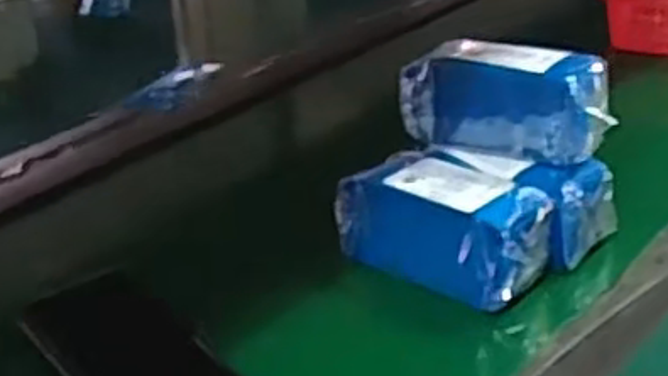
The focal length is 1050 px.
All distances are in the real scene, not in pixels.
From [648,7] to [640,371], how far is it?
0.49 metres

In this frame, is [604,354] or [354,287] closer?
[604,354]

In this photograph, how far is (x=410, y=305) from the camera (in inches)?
25.83

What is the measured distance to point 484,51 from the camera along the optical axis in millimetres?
679

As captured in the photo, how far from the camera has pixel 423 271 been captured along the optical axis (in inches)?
26.15

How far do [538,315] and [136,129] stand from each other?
390 mm

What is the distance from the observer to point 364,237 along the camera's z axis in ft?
2.27

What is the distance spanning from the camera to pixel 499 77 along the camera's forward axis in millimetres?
663

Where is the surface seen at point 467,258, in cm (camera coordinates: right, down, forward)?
(8.0, 4.2, 62.6)

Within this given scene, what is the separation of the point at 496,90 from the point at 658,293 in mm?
161

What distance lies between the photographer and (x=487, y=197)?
646mm

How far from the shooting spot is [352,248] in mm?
696

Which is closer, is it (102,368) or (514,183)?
(102,368)

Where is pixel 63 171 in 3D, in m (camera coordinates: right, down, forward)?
(-0.211, -0.013, 0.835)

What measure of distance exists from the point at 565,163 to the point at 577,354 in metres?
0.13

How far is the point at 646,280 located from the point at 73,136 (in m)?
0.48

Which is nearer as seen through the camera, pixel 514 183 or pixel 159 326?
pixel 159 326

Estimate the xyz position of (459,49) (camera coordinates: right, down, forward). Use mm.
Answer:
(82, -91, 688)

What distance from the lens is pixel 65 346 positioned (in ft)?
1.98

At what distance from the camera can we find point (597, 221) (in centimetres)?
67.4

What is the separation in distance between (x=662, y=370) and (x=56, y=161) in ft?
1.61
